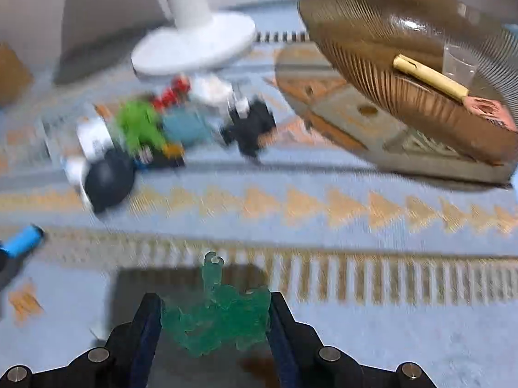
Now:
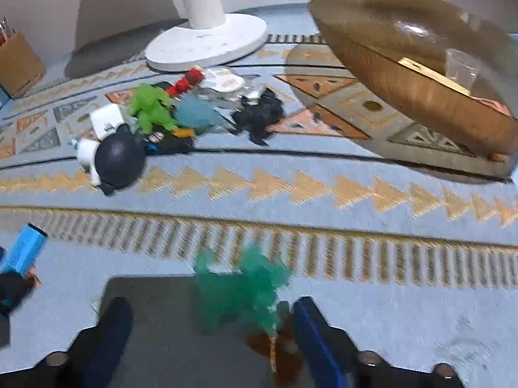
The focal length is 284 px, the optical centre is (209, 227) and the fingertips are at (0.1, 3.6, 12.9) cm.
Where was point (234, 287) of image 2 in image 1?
[228, 313]
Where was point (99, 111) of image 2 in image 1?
[86, 125]
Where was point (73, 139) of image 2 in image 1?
[61, 157]
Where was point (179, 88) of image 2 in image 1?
[166, 100]
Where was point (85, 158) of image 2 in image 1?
[74, 179]
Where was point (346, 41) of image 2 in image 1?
[337, 39]
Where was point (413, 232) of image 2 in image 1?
[409, 248]
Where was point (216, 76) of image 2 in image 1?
[204, 84]
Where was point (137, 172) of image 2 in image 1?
[127, 191]
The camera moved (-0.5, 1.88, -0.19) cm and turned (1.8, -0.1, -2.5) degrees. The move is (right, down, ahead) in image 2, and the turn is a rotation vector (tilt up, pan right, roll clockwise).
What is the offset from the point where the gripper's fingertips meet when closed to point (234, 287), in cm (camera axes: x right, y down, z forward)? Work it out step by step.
Match in image 1: (228, 313)
Lens distortion: small
With the camera's turn undone = (228, 313) rotated by (-1.8, 0.1, 2.5) degrees = (225, 324)
Shift in y = 324 - 287 = 37 px
Pixels from centre = 324 - 227 = 97 px
Depth = (focal length * move down - pixels from centre * move ahead) / shift = (284 * 1.88 - 97 * (-0.19)) / 37 = (533.92 - (-18.43)) / 37 = 552.35 / 37 = 14.9 cm
Right of the camera = (x - centre x) * depth / focal length = (234 - 209) * 14.9 / 284 = 1.3 cm
Down from the camera = (y - centre y) * depth / focal length = (287 - 227) * 14.9 / 284 = 3.1 cm
From the fingertips = (right, down, depth) - fingertips = (1.3, 3.1, 14.9) - (0.1, 3.6, 12.9) = (1.2, -0.5, 2.0) cm
Is that point where the fingertips would close? no
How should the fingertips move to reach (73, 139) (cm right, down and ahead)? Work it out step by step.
Match in image 1: (61, 157)
Lens distortion: too large to triangulate
Estimated depth ≈ 26.5 cm
Right of the camera ≈ -14.4 cm
Down from the camera ≈ -9.3 cm
From the fingertips = (right, down, depth) - fingertips = (-14.4, -9.3, 26.5) - (0.1, 3.6, 12.9) = (-14.5, -12.9, 13.6) cm
Is that point where the fingertips would close? no
